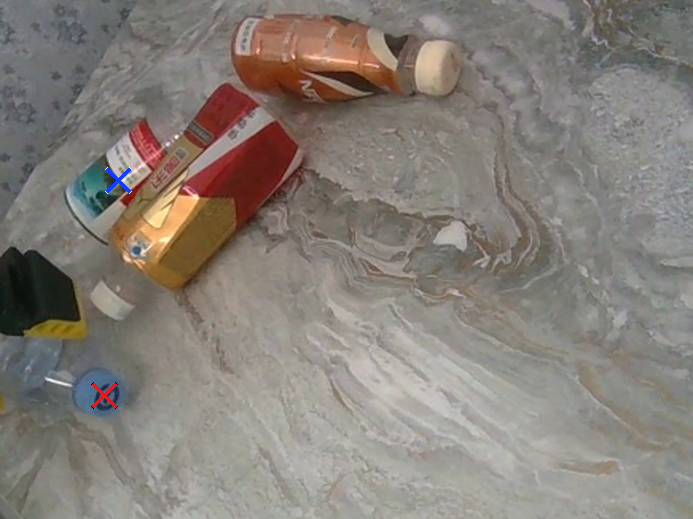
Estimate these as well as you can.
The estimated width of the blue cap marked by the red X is 3.7 centimetres.
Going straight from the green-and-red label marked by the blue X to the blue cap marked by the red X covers 15.8 centimetres.
